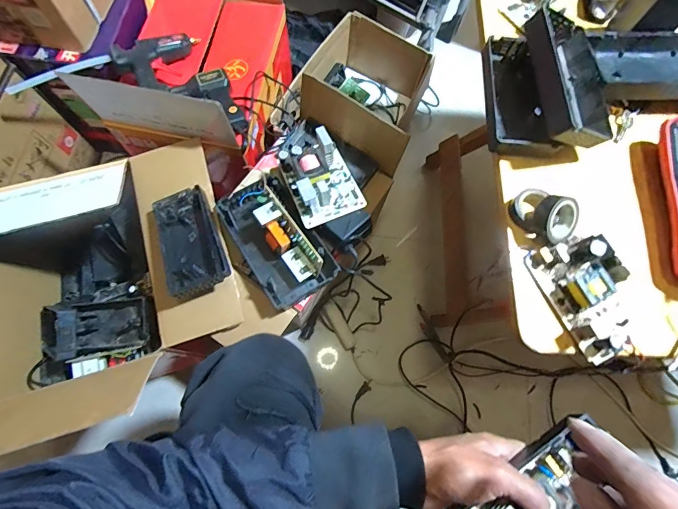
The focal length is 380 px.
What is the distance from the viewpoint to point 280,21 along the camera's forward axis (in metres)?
0.839

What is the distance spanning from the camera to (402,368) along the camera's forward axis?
2.941ft

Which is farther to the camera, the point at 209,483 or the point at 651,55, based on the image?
the point at 651,55

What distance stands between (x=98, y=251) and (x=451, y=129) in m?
0.980

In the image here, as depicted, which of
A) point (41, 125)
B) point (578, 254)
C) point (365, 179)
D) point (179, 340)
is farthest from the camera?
point (41, 125)

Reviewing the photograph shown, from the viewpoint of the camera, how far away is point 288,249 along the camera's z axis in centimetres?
63.8

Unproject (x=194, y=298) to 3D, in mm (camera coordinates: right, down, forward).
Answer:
(-242, 73, 632)

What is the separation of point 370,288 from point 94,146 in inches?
31.42

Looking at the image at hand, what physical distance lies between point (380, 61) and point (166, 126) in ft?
2.037

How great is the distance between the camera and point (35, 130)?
2.642ft

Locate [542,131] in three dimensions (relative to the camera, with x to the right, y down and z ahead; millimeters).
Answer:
(222, -134, 410)

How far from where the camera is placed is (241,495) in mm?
306

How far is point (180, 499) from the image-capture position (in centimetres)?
29.4

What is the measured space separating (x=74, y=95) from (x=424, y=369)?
994 mm

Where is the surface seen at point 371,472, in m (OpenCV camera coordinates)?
(0.028, 0.188, 0.325)

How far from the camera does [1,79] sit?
2.320 ft

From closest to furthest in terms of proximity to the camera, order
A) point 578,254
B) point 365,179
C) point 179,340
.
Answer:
point 578,254 < point 179,340 < point 365,179

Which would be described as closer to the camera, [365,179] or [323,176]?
[323,176]

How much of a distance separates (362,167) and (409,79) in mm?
467

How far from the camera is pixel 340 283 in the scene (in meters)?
0.930

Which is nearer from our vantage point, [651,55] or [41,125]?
[651,55]

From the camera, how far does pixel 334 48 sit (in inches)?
38.25

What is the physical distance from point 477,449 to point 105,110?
2.636 ft
